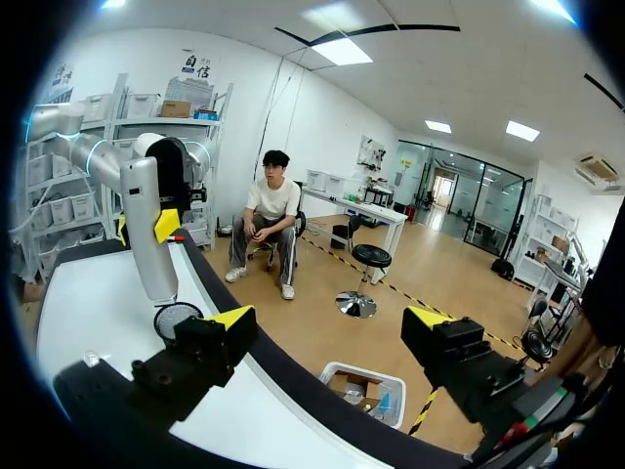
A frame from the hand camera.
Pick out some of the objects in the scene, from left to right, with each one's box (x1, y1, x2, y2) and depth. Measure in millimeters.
- cardboard box: [160, 100, 191, 118], 1205 mm
- black office chair: [247, 182, 307, 272], 2098 mm
- white desk: [302, 187, 407, 284], 1888 mm
- white storage box: [307, 170, 327, 192], 2387 mm
- cardboard box: [328, 371, 382, 408], 737 mm
- black office chair: [335, 215, 392, 319], 1744 mm

